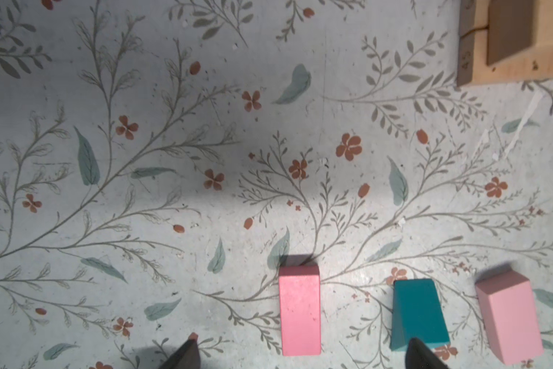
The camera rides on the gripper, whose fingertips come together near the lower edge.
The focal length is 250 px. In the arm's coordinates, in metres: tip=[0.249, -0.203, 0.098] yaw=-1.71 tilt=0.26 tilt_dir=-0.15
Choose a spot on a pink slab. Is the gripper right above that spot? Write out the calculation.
Pink slab: pixel (300, 286)
Going straight down, the gripper lands at: (299, 266)
Gap right in the picture ≈ 0.001 m
Gap up in the picture ≈ -0.012 m
Picture right, in the arm's axes = (cos(yaw), sin(yaw)) = (cos(-1.71), sin(-1.71)) = (-0.139, -0.990)
Picture up, in the arm's axes = (-sin(yaw), cos(yaw)) = (0.990, -0.139)
Move = gap right × picture right + gap up × picture up = 0.001 × (-0.139, -0.990) + (-0.012) × (0.990, -0.139) = (-0.012, 0.001) m
New position = tip + move = (0.249, -0.203) + (-0.012, 0.001) = (0.237, -0.202) m
Length of the move = √((-0.012)² + 0.001²) = 0.012 m
Lined up (within 0.02 m)? 0.012 < 0.02, so yes
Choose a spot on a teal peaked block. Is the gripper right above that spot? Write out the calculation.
Teal peaked block: pixel (417, 319)
Going straight down, the gripper lands at: (299, 266)
Gap right in the picture ≈ 0.080 m
Gap up in the picture ≈ -0.033 m
Picture right, in the arm's axes = (cos(yaw), sin(yaw)) = (cos(-1.71), sin(-1.71)) = (-0.139, -0.990)
Picture up, in the arm's axes = (-sin(yaw), cos(yaw)) = (0.990, -0.139)
Move = gap right × picture right + gap up × picture up = 0.080 × (-0.139, -0.990) + (-0.033) × (0.990, -0.139) = (-0.044, -0.075) m
New position = tip + move = (0.249, -0.203) + (-0.044, -0.075) = (0.205, -0.278) m
Length of the move = √((-0.044)² + (-0.075)²) = 0.087 m
Lined up (within 0.02 m)? 0.087 ≥ 0.02, so no
